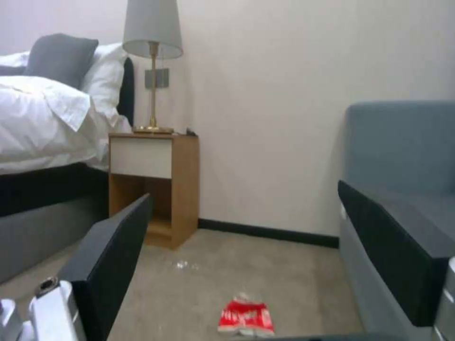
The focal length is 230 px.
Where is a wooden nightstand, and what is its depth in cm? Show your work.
Location: (159, 165)
Opposite edges: (109, 191), (198, 191)
Size in pixels = 198 - 109 = 89 px
True size: about 49.4 cm
Depth = focal length * true size / size in pixels = 230 * 49.4 / 89 = 127.7 cm
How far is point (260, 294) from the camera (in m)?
0.861
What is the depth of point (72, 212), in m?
1.180
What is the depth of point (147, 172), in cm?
118.3
